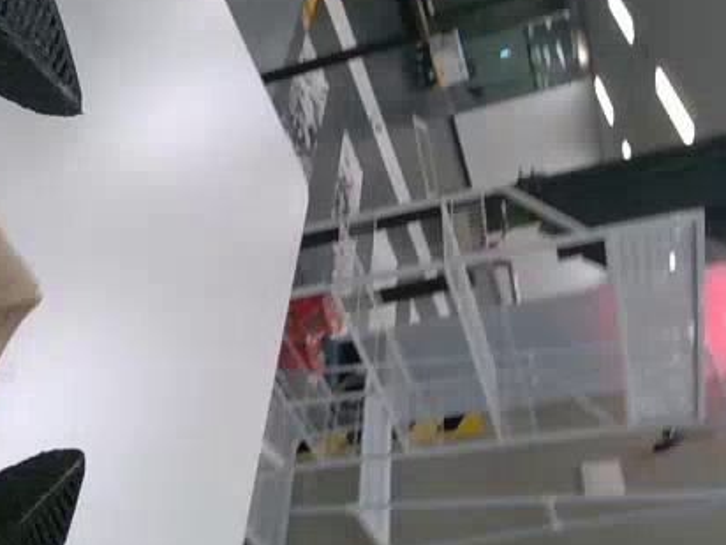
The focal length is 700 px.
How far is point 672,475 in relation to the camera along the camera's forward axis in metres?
2.153

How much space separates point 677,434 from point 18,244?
219.9 centimetres

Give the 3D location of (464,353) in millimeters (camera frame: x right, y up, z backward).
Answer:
(406, -327, -2800)

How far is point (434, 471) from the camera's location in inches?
96.76

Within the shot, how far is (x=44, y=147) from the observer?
1.628ft

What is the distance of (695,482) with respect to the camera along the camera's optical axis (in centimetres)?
210.9

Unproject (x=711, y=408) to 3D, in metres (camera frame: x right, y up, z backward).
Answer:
(1.135, -0.445, -2.264)

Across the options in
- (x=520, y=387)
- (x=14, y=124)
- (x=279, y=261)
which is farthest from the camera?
(x=520, y=387)

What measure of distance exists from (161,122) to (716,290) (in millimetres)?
2562

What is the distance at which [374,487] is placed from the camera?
2183mm

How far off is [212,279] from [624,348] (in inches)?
49.73

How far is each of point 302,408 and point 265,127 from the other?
1.533 metres

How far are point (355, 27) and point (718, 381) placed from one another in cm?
453.5

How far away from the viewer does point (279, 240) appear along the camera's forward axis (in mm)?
905

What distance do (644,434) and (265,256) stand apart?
186.4cm

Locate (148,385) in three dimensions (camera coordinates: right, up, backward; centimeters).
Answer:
(-17.2, -9.1, -55.5)

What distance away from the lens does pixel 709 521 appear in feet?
6.603

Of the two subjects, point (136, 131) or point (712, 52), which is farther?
point (712, 52)

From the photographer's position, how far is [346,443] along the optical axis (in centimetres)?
262.9

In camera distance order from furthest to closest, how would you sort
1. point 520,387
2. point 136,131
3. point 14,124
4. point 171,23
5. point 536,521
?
point 520,387 > point 536,521 > point 171,23 > point 136,131 > point 14,124

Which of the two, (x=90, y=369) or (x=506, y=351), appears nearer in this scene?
(x=90, y=369)

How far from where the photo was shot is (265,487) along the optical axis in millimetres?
2332

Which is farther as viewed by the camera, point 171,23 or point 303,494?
point 303,494
